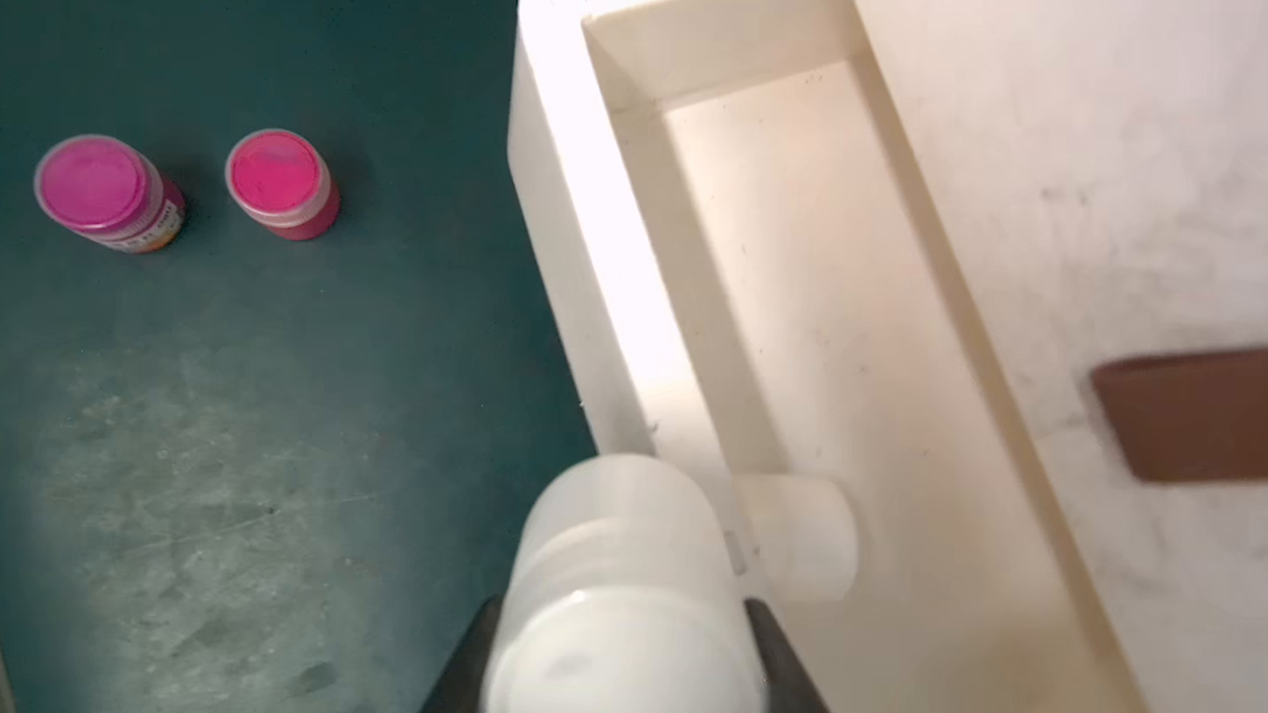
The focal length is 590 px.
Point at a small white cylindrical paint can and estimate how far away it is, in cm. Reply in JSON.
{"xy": [620, 661], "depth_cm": 6.6}
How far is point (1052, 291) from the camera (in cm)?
12.9
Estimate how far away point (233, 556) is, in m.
0.235
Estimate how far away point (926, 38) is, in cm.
14.0
